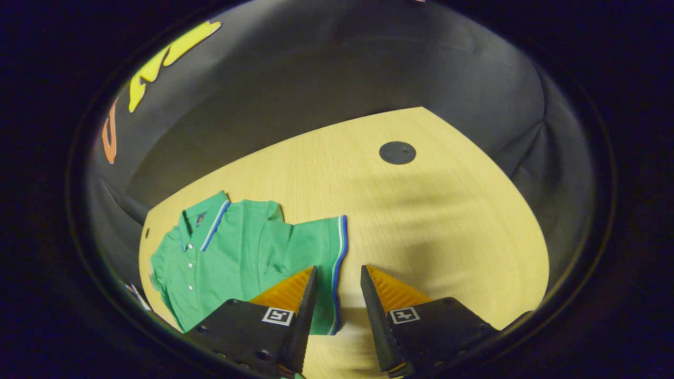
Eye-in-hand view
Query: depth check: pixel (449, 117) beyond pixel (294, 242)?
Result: yes
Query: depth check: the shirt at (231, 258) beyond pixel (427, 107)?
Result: no
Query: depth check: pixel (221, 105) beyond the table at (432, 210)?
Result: yes
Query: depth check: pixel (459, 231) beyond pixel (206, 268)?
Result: no
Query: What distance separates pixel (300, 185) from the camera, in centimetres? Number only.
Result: 24
